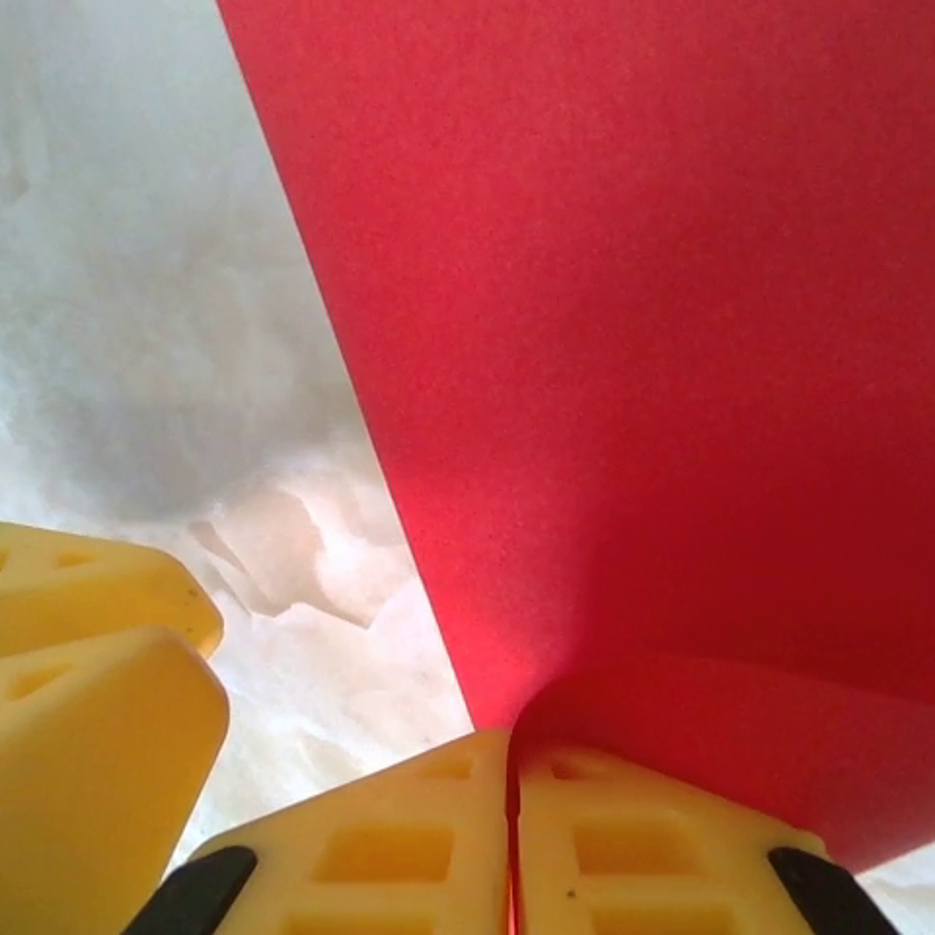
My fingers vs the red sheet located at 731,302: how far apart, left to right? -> It comes to 0.019 metres to the right.
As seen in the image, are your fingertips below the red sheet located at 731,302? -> Yes.
